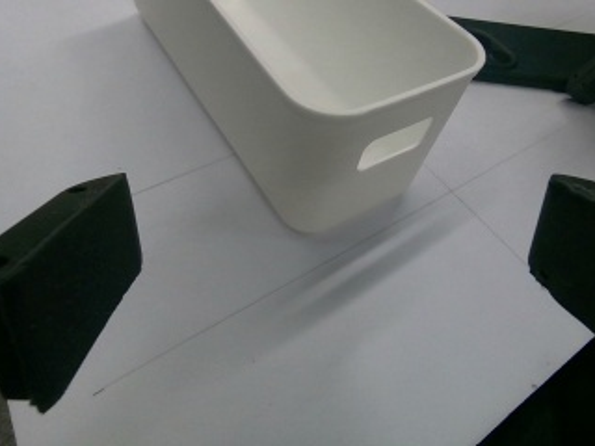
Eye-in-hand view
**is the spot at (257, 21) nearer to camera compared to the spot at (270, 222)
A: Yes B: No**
B

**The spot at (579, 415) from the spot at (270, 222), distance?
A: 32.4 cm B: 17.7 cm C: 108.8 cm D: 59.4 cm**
B

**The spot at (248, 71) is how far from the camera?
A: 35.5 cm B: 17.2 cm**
B

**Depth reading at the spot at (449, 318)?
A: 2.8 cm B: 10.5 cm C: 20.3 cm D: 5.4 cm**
C

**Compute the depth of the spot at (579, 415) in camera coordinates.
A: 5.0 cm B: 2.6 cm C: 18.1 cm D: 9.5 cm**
C

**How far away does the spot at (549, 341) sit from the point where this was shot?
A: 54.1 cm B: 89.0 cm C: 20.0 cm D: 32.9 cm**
C

